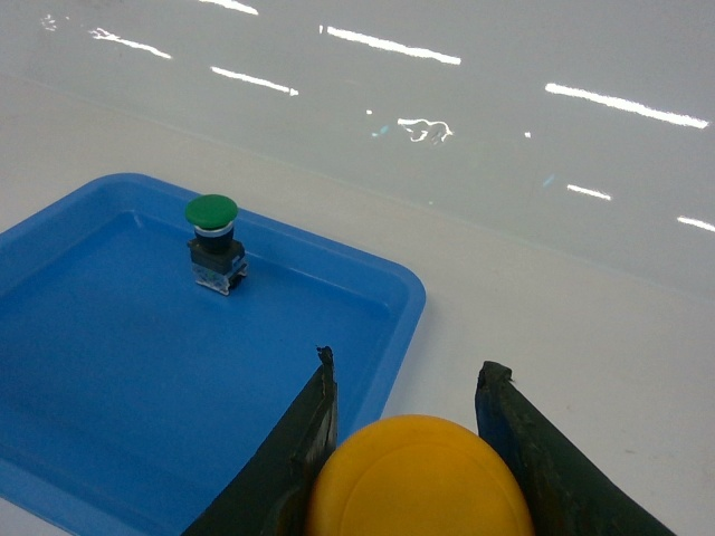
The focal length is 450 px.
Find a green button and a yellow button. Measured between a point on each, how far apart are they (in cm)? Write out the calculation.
Green button: at (212, 211), depth: about 32.6 cm
Yellow button: at (416, 475), depth: about 6.9 cm
Gap in the image plane: about 14.3 cm
Depth gap = 32.6 - 6.9 = 25.7 cm
Total distance = sqrt(gap in the image plane^2 + depth gap^2) = sqrt(14.3^2 + 25.7^2) = 29.4 cm
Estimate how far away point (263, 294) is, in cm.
37.4
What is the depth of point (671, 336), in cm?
40.9
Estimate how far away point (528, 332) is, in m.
0.389
